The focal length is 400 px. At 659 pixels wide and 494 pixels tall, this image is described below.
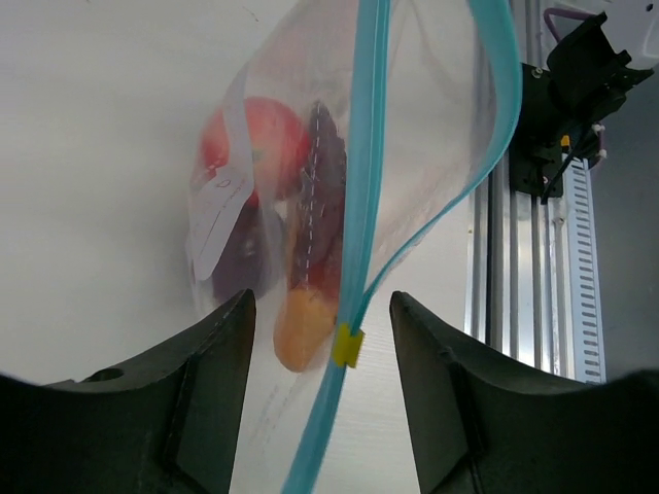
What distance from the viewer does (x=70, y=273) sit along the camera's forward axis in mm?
362

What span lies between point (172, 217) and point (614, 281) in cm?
51.4

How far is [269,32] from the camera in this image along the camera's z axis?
491 mm

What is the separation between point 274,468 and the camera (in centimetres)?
34.8

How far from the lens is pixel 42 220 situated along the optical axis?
371 mm

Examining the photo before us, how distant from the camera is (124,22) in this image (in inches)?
17.82

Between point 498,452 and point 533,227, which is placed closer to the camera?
point 498,452

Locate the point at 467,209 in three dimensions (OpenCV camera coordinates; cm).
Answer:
(16.2, -4.9, 47.3)

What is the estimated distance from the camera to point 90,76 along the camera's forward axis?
16.69 inches

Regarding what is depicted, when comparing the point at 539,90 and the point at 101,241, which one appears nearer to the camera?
the point at 101,241

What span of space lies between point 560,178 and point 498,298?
190mm

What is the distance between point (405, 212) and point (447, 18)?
0.320 m

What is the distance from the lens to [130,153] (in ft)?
1.337

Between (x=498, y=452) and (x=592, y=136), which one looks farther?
(x=592, y=136)

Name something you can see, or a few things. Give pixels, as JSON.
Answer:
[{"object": "bag", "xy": [288, 72]}, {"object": "white label", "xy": [219, 205]}]

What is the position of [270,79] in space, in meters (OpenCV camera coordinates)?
(-0.071, -0.199, 0.465)

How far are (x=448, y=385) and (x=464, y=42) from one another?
59.6cm

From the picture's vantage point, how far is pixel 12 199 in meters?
0.371
